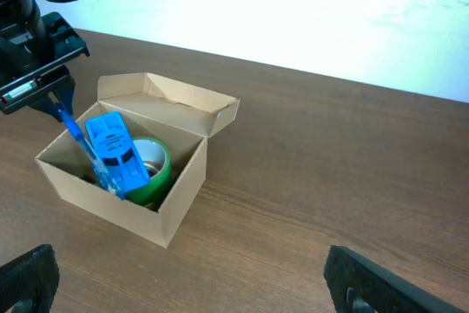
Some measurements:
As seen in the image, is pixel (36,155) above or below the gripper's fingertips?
above

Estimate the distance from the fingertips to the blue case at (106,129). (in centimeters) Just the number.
35.3

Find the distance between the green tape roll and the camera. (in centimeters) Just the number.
39.1

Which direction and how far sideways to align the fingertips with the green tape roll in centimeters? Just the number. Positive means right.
-6.2

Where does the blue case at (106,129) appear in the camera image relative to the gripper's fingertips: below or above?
above

